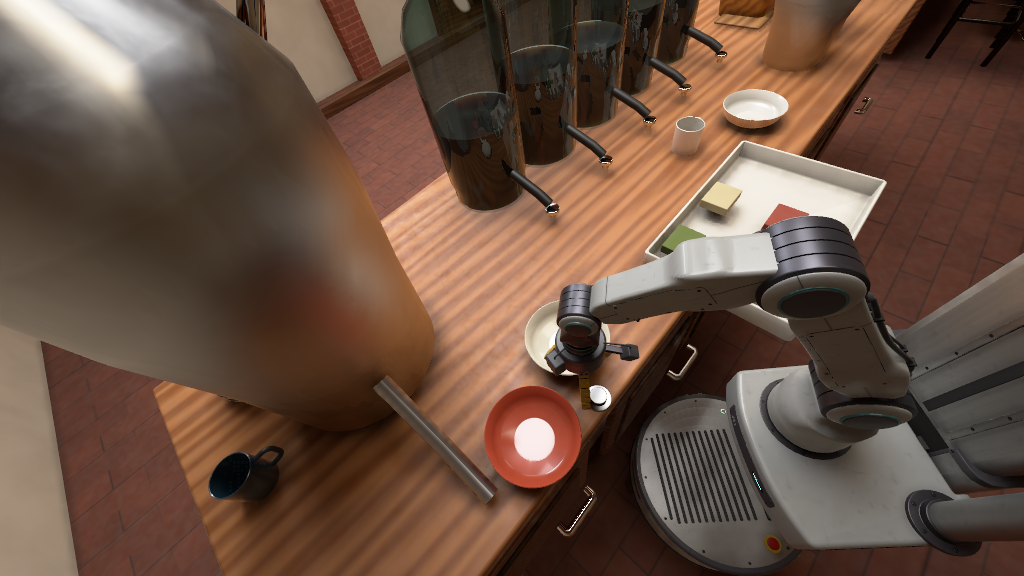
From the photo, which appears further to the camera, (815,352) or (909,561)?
(909,561)

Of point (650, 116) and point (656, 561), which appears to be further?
point (656, 561)

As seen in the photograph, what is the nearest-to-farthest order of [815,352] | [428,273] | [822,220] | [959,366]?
1. [822,220]
2. [815,352]
3. [959,366]
4. [428,273]

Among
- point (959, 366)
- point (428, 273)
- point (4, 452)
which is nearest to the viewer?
point (959, 366)

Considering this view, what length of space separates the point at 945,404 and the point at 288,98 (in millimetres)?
1073

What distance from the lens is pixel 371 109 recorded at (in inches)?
147.94

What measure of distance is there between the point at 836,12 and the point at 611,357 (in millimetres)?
1397

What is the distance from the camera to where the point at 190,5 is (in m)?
0.35

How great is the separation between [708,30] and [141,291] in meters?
2.16

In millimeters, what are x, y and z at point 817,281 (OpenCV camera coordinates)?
(286, -6, 337)

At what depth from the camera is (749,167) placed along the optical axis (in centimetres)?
109.3

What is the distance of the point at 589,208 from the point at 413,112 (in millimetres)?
3148

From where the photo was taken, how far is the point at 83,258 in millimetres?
306

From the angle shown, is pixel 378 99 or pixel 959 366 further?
pixel 378 99

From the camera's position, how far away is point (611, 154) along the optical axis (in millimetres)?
1240

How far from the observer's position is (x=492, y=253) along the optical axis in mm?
1059

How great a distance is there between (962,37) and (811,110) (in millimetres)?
3489

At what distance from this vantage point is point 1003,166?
2.14 meters

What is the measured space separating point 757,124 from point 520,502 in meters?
1.30

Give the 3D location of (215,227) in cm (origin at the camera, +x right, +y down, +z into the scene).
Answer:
(-29.3, -6.0, 35.5)

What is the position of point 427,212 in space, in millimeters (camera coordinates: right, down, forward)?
(-284, -254, 1209)

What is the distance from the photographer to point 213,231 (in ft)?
1.17

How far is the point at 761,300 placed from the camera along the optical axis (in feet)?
1.25
